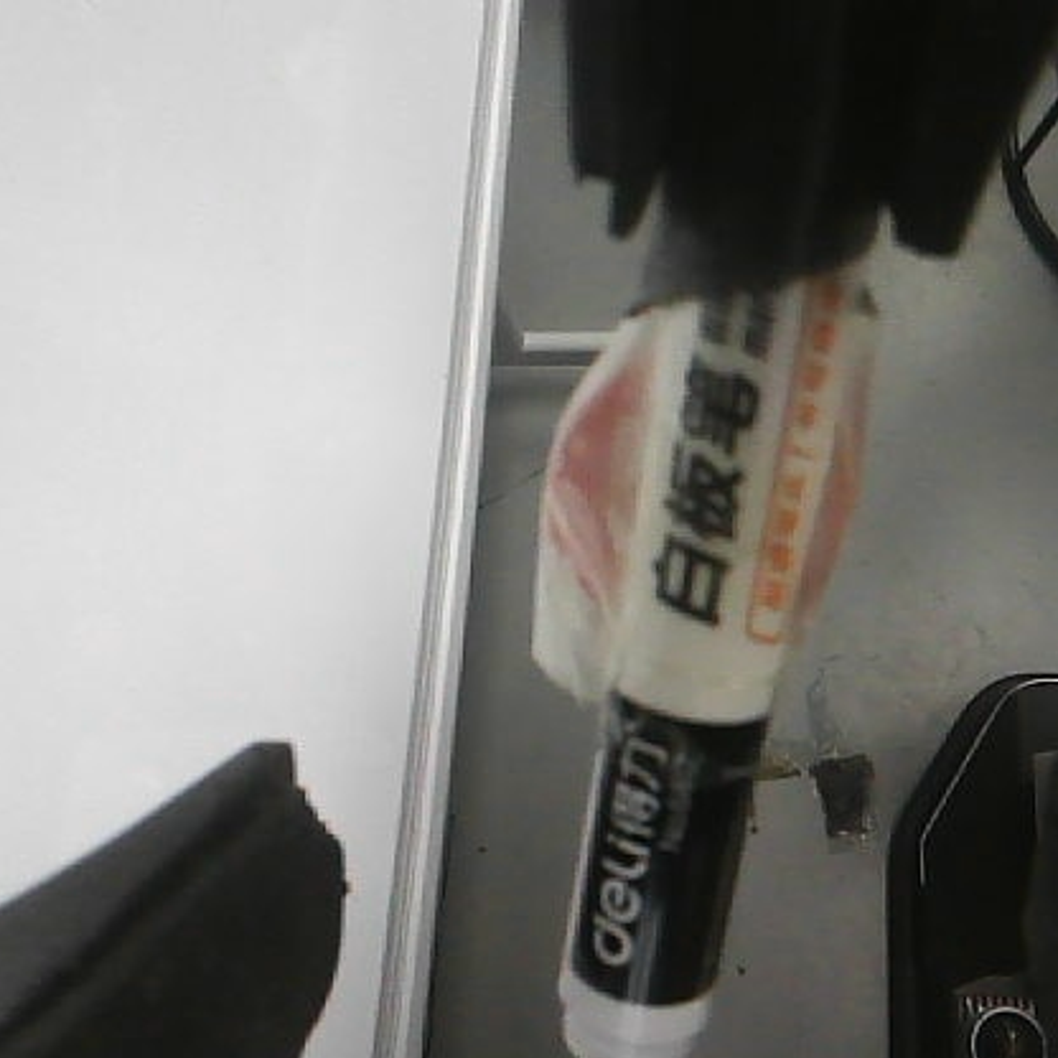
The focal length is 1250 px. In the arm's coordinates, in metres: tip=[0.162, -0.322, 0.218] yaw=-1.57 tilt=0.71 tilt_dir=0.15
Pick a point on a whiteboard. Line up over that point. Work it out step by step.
Whiteboard: at (186, 235)
Going straight down, the gripper lands at: (689, 915)
Gap right in the picture ~ -0.151 m
Gap up in the picture ~ 0.180 m
Picture right, in the arm's axes = (cos(yaw), sin(yaw)) = (cos(-1.57), sin(-1.57)) = (0.001, -1.000)
Picture up, in the arm's axes = (-sin(yaw), cos(yaw)) = (1.000, 0.001)
Move = gap right * picture right + gap up * picture up = -0.151 * (0.001, -1.000) + 0.180 * (1.000, 0.001) = (0.180, 0.151) m
Target = tip + move = (0.162, -0.322) + (0.180, 0.151) = (0.342, -0.171) m
Distance to move = sqrt(0.180**2 + 0.151**2) = 0.235 m
Already lined up (within 0.02 m)? 0.235 >= 0.02, so no
